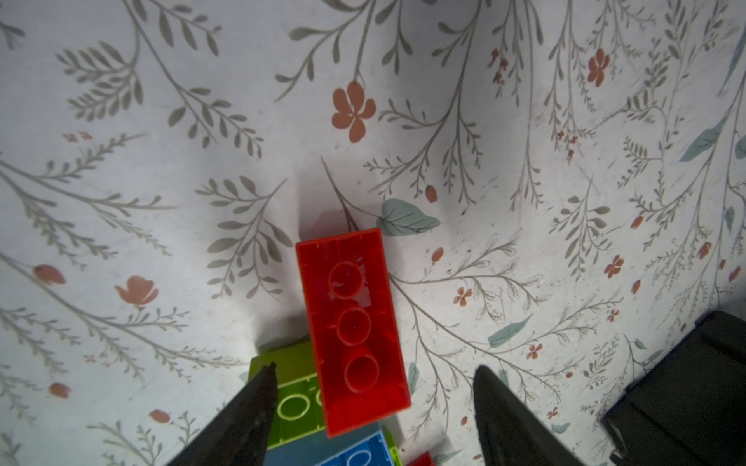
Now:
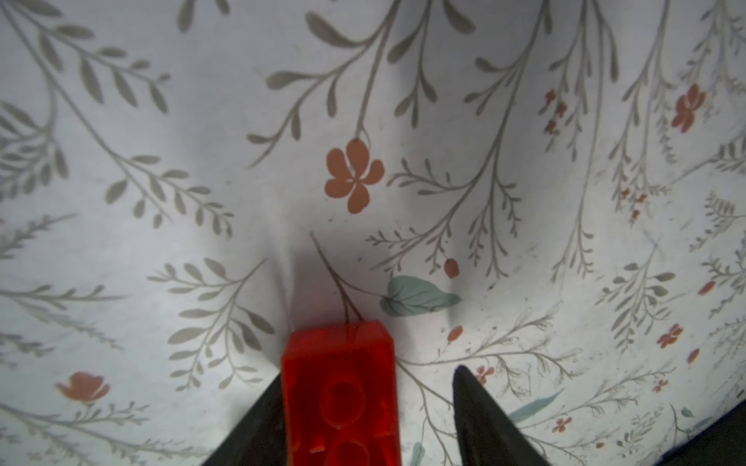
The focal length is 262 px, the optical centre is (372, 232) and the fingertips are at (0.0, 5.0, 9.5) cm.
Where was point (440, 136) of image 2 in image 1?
[416, 82]
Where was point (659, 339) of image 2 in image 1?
[605, 269]
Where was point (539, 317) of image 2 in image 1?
[505, 243]
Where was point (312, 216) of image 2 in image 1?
[323, 144]
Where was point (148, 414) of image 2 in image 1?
[187, 321]
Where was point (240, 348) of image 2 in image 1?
[265, 260]
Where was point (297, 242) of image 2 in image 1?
[311, 165]
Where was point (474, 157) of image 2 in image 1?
[442, 100]
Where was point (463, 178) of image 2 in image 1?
[435, 117]
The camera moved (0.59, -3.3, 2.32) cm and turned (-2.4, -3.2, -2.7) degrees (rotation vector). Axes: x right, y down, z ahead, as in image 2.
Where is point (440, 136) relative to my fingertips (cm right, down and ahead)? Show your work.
In image 1: (416, 82)
Lens distortion: small, but non-square pixels can throw off triangulation
Depth ≈ 7.9 cm
Right of the camera ≈ 2.1 cm
Down from the camera ≈ -2.7 cm
Offset = (right, down, depth) - fingertips = (2.1, -2.7, 7.9) - (0.0, 5.0, 9.5) = (2.1, -7.7, -1.6) cm
Would closing now pinch that exact spot? no
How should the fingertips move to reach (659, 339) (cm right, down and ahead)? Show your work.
In image 1: (605, 269)
Lens distortion: small
Corrected for the turn = (605, 269) rotated by (2.4, 3.2, 2.7) degrees = (629, 271)
Disparity in y = 271 - 339 = -68 px
Pixels from centre = 271 - 232 = 39 px
Depth = (focal length * move down - pixels from centre * move ahead) / disparity = (262 * (-3.3) - 39 * 2.32) / (-68) = (-864.6 - 90.48) / (-68) = -955.08 / (-68) = 14.0 cm
Right of the camera ≈ 15.4 cm
Down from the camera ≈ 5.4 cm
Offset = (right, down, depth) - fingertips = (15.4, 5.4, 14.0) - (0.0, 5.0, 9.5) = (15.4, 0.4, 4.5) cm
Would closing now pinch that exact spot? no
